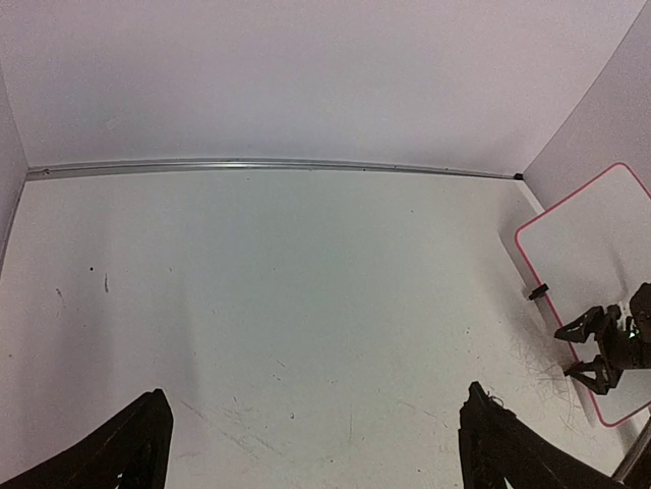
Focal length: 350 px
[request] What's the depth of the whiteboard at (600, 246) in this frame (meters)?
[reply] The camera sees the whiteboard at (600, 246) at a depth of 0.48 m.
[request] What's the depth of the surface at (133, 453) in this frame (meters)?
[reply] The camera sees the surface at (133, 453) at a depth of 0.07 m.
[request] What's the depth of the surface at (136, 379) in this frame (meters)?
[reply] The camera sees the surface at (136, 379) at a depth of 0.31 m.
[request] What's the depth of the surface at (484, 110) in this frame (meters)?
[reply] The camera sees the surface at (484, 110) at a depth of 0.62 m.
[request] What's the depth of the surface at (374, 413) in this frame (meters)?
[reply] The camera sees the surface at (374, 413) at a depth of 0.36 m.
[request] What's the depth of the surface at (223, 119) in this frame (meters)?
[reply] The camera sees the surface at (223, 119) at a depth of 0.50 m.
